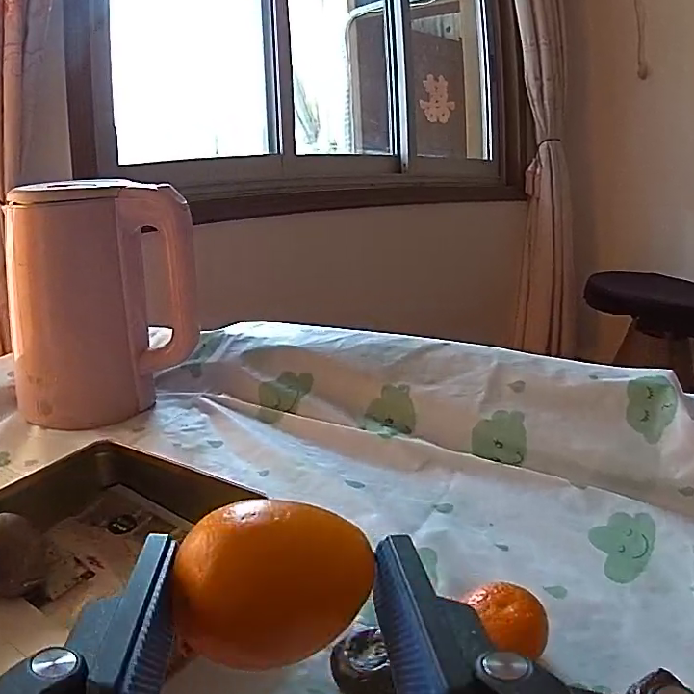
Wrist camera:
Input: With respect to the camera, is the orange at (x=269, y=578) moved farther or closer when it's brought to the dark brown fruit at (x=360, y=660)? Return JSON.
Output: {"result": "farther"}
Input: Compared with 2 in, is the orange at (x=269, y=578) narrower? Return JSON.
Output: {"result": true}
